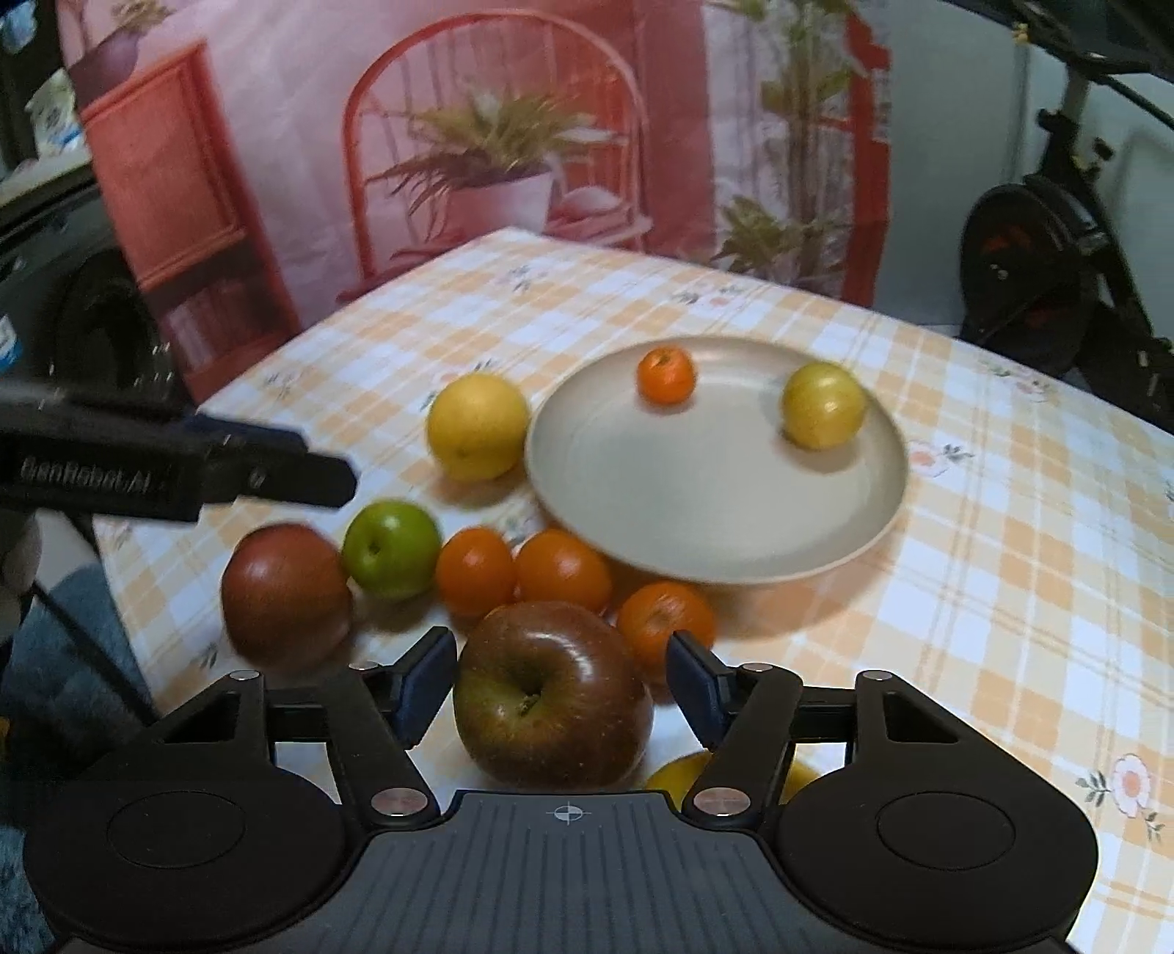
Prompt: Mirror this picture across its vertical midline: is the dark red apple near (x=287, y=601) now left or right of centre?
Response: right

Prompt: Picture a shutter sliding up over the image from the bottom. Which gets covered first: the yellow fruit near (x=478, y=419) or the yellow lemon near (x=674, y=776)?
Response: the yellow lemon

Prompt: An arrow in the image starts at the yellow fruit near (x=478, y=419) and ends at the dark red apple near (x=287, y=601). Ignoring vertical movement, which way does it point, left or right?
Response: left

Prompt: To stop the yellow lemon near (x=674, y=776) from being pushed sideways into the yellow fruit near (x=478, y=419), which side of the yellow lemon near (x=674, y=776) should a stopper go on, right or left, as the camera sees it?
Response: left

